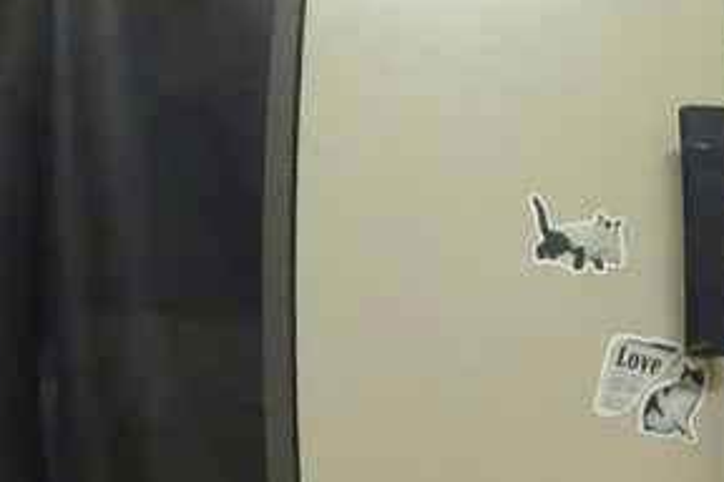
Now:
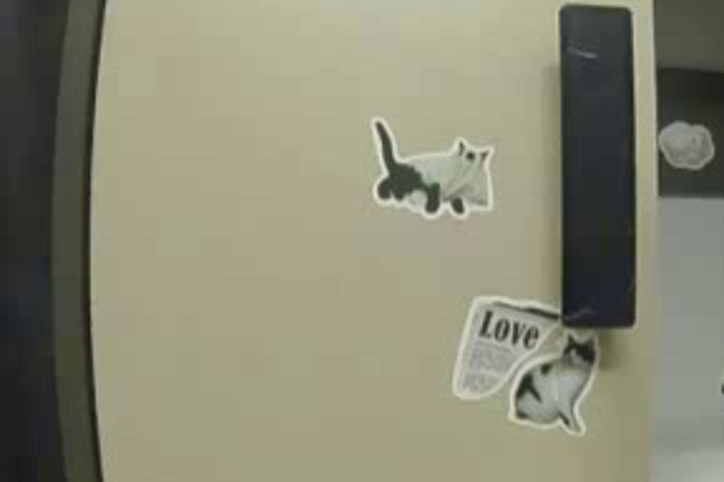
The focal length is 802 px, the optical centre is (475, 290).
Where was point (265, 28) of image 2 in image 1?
[438, 116]
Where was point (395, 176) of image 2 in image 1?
[549, 241]
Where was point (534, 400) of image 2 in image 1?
[657, 415]
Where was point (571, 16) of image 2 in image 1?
[688, 114]
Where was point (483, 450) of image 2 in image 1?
[618, 459]
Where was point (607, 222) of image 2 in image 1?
[718, 277]
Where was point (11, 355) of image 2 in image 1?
[127, 389]
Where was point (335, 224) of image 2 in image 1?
[502, 277]
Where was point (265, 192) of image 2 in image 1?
[444, 250]
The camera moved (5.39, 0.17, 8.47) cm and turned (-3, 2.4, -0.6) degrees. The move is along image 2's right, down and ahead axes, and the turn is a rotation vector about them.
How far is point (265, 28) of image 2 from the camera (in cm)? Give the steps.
Match in image 1: (438, 116)
Lens distortion: too large to triangulate
Estimated depth ~ 31.5 cm
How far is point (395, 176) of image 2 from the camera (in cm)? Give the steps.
Match in image 1: (549, 241)
Lens distortion: too large to triangulate
Estimated depth ~ 32.4 cm
